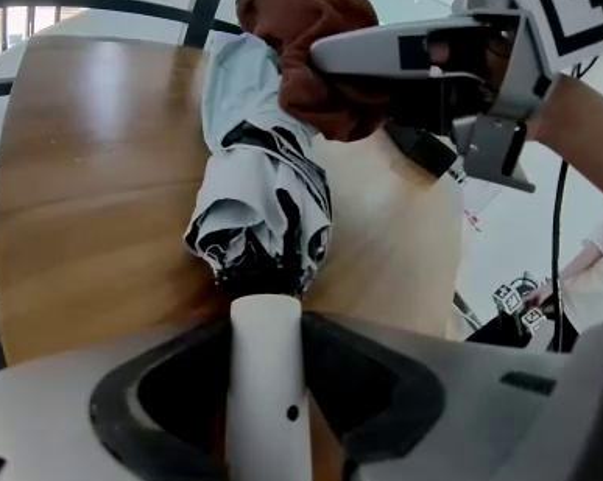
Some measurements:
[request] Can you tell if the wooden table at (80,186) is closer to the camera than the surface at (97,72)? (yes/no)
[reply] yes
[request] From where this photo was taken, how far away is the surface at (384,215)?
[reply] 28.9 centimetres or so.
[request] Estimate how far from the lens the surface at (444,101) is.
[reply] Around 15.4 centimetres.
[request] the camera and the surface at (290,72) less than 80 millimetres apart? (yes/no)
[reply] no
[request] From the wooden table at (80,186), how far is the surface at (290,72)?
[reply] Estimated: 15.4 centimetres.
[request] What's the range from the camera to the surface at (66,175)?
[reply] 9.9 centimetres from the camera.
